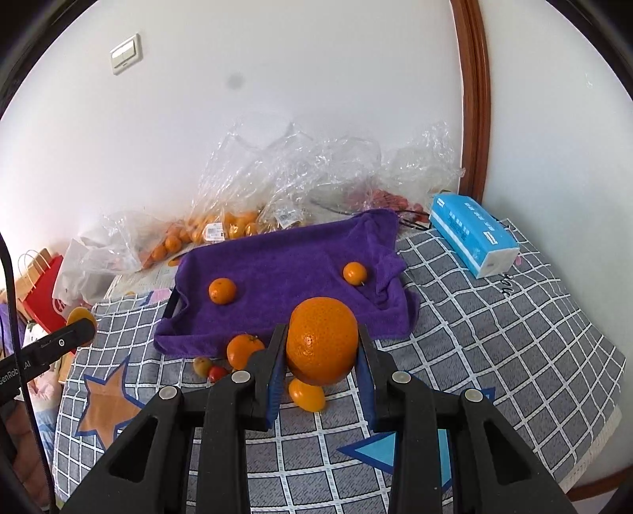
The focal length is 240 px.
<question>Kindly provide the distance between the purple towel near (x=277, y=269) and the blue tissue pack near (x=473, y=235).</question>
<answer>Best guess: 0.307 m.</answer>
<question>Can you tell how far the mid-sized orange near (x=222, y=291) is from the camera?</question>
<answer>The depth is 0.329 m.</answer>
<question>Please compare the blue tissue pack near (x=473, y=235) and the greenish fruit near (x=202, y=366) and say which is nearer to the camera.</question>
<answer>The greenish fruit.</answer>
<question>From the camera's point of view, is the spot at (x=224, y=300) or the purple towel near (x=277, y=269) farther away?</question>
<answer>The purple towel near (x=277, y=269) is further away.</answer>
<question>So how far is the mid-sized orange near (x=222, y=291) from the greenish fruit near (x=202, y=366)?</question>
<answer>Around 0.116 m.</answer>
